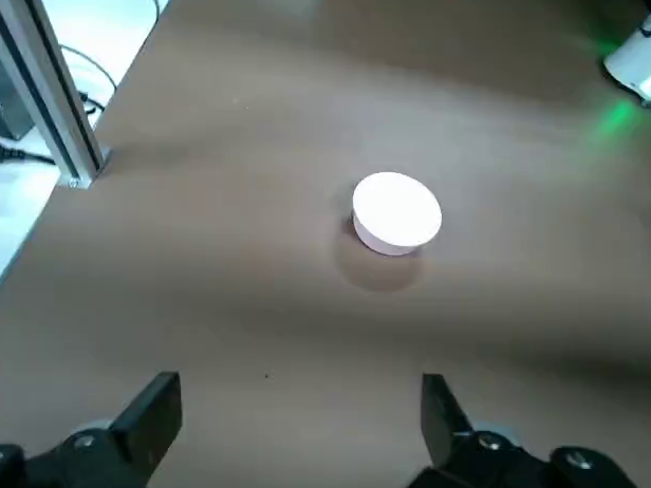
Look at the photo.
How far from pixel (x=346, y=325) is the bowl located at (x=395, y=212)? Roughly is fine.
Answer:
6 inches
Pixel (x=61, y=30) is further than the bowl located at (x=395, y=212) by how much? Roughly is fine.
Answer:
6 inches
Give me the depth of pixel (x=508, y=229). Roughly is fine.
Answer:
24 inches
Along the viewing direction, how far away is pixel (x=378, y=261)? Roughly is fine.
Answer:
21 inches
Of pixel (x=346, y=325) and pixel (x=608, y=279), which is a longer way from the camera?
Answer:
Pixel (x=608, y=279)
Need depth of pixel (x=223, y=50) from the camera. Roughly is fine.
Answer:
28 inches
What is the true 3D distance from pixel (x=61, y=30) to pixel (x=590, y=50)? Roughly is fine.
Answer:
44 inches
